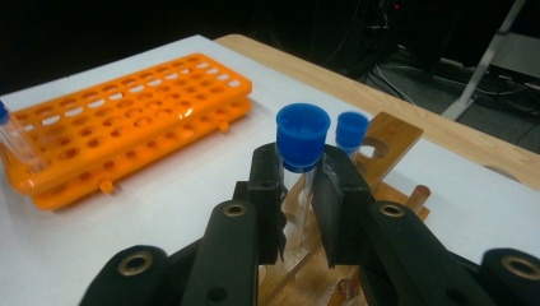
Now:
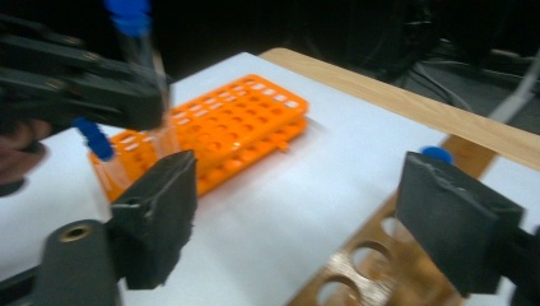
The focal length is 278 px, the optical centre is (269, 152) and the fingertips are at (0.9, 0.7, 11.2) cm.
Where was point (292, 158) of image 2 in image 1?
[232, 140]
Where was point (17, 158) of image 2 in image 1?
out of view
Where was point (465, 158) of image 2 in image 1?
[393, 134]
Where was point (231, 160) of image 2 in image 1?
[164, 137]
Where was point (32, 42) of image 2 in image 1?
out of view
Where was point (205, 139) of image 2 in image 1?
[136, 115]
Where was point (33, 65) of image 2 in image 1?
out of view
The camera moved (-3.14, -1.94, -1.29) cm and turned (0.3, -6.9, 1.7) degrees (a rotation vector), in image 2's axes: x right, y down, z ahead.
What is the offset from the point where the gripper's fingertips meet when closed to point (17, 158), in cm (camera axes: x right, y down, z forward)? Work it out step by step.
Match in image 1: out of view, so can't triangulate
Depth by eye ≈ 16.5 cm
Right of the camera = (x − centre x) × depth / focal length = (17 − 269) × 16.5 / 278 = -15.0 cm
Down from the camera = (y − centre y) × depth / focal length = (158 − 152) × 16.5 / 278 = 0.4 cm
Offset = (right, down, depth) − fingertips = (-15.0, 0.4, 16.5) − (0.9, 0.7, 11.2) = (-15.9, -0.3, 5.3) cm
Would closing now pinch that exact spot? no
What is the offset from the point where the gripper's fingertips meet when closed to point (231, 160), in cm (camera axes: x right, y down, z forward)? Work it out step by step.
Match in image 1: (164, 137)
Lens distortion: small
Corrected for the turn = (164, 137) rotated by (-0.3, 6.9, -1.7) degrees = (200, 142)
Disparity in x = 200 − 231 = -31 px
Pixels from centre = 200 − 269 = -69 px
Depth = (focal length × move right − pixels from centre × move ahead) / disparity = (278 × (-3.14) − (-69) × (-1.29)) / (-31) = (-872.92 − 89.01) / (-31) = -961.93 / (-31) = 31.0 cm
Right of the camera = (x − centre x) × depth / focal length = (231 − 269) × 31.0 / 278 = -4.2 cm
Down from the camera = (y − centre y) × depth / focal length = (160 − 152) × 31.0 / 278 = 0.9 cm
Offset = (right, down, depth) − fingertips = (-4.2, 0.9, 31.0) − (0.9, 0.7, 11.2) = (-5.1, 0.2, 19.8) cm
Would closing now pinch that exact spot? no
